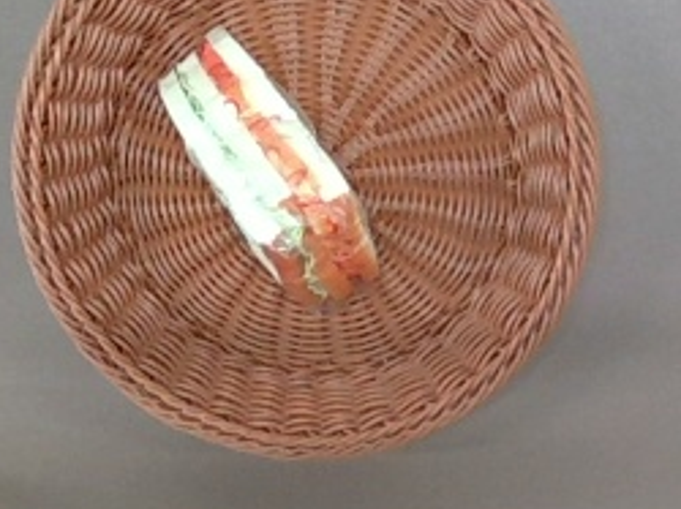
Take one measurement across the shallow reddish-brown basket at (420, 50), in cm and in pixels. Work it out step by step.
True size ≈ 28.9 cm
Edge pixels: (14, 164), (597, 164)
Size in the image = 597 − 14 = 583 px
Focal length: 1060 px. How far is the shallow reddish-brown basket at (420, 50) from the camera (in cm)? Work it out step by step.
Depth = focal length × true size ÷ size in the image = 1060 × 28.9 ÷ 583 = 52.5 cm
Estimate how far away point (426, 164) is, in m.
0.566
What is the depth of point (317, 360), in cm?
58.8
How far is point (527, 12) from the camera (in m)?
0.510
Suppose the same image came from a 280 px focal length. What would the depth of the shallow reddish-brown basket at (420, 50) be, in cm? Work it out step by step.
Depth = focal length × true size ÷ size in the image = 280 × 28.9 ÷ 583 = 13.9 cm
